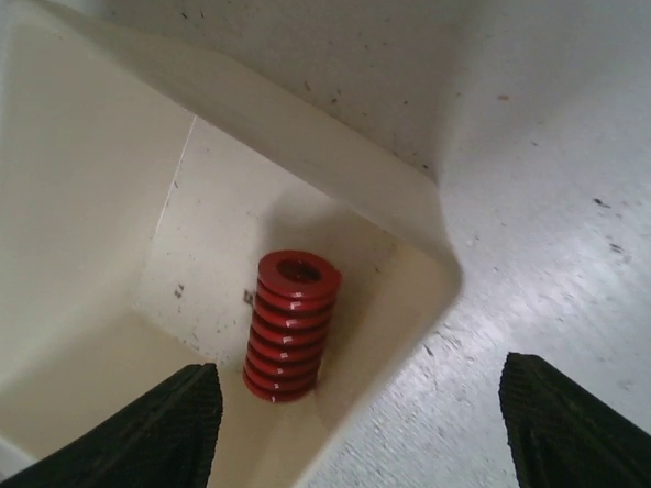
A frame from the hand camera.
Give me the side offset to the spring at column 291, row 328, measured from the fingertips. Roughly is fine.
For the spring at column 291, row 328: 2cm left.
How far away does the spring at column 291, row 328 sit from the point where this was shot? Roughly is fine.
Approximately 15cm.
